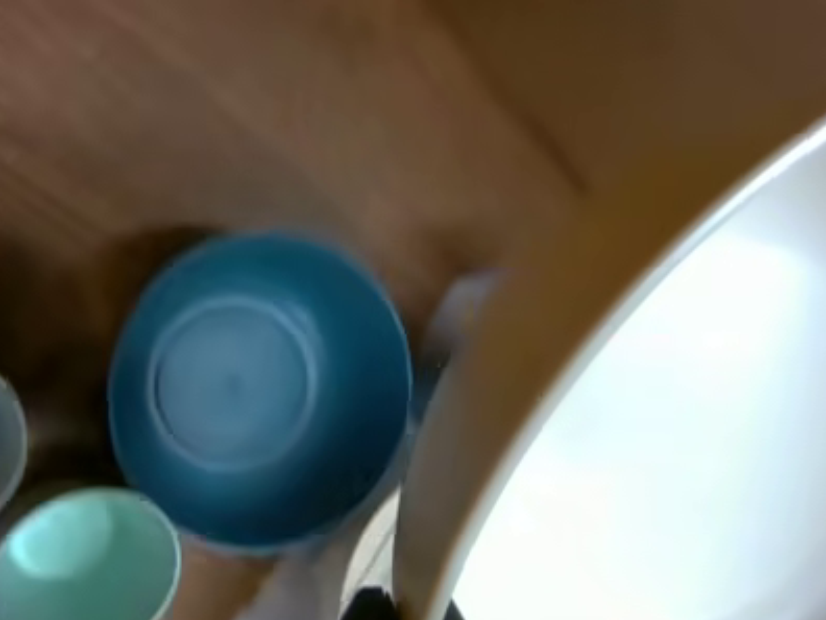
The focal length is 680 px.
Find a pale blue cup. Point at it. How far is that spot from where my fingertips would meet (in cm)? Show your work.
Where the fingertips would meet: at (402, 617), depth ≈ 9.5 cm
Pale blue cup: at (261, 368), depth ≈ 41.4 cm
Forward = object depth − fingertip depth = 41.4 − 9.5 = 31.9 cm
Right of the fingertips ≈ -8.9 cm
Down from the fingertips ≈ -4.0 cm
Distance = √(forward² + right² + down²) = √(31.9² + (-8.9)² + (-4.0)²) = 33.4 cm
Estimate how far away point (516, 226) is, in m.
0.527
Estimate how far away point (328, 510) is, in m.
0.375
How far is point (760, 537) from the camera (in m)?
0.167
